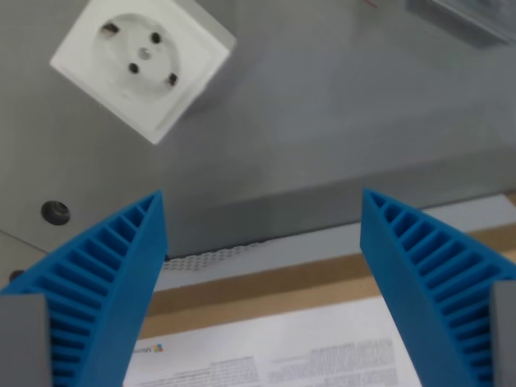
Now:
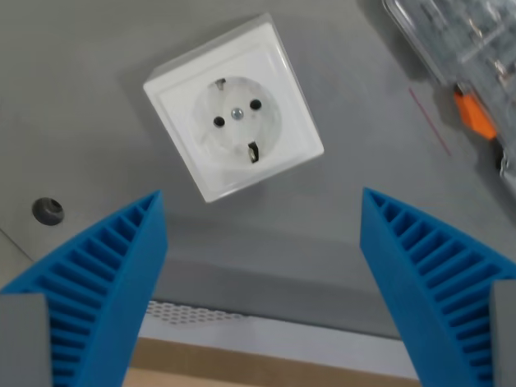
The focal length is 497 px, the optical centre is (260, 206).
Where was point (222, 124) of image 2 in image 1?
[137, 69]
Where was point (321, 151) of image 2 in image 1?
[227, 52]
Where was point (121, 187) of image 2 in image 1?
[101, 169]
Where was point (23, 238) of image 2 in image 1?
[48, 246]
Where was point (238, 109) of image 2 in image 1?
[144, 49]
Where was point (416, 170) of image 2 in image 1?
[350, 36]
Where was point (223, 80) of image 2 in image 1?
[115, 27]
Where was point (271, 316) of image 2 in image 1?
[286, 233]
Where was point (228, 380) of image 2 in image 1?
[250, 296]
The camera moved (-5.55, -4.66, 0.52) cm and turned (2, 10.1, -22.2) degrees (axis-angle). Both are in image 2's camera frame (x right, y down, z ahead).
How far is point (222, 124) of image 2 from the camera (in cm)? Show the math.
Same point in image 1: (137, 69)
Lens distortion: small
Without the rotation = (137, 69) rotated by (-2, -10.1, 22.2) degrees = (105, 26)
Disparity in x = 105 - 222 = -117 px
Pixels from centre = 105 - 260 = -155 px
Depth = (focal length * move right - pixels from centre * move ahead) / disparity = (497 * (-5.55) - (-155) * 0.52) / (-117) = (-2758.35 - (-80.6)) / (-117) = -2677.75 / (-117) = 22.9 cm
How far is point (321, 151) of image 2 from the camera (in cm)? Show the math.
Same point in image 1: (227, 52)
Lens distortion: small
Without the rotation = (227, 52) rotated by (-2, -10.1, 22.2) degrees = (199, 50)
Disparity in x = 199 - 321 = -122 px
Pixels from centre = 199 - 260 = -61 px
Depth = (focal length * move right - pixels from centre * move ahead) / disparity = (497 * (-5.55) - (-61) * 0.52) / (-122) = (-2758.35 - (-31.72)) / (-122) = -2726.63 / (-122) = 22.3 cm
